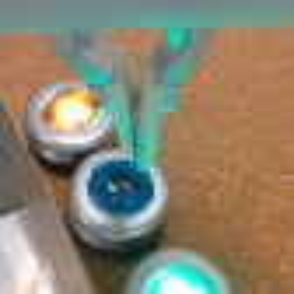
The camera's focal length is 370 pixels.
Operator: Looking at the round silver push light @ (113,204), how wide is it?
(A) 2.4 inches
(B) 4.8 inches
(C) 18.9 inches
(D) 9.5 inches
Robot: A
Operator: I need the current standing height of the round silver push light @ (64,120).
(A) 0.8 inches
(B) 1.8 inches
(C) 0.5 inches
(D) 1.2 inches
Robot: B
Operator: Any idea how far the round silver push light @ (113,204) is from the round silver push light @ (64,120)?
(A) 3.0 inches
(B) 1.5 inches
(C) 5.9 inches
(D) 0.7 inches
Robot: A
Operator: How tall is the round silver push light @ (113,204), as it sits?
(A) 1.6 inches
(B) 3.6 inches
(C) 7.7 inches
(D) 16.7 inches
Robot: A
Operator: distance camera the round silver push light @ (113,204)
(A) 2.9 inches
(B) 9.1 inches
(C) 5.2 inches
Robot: B
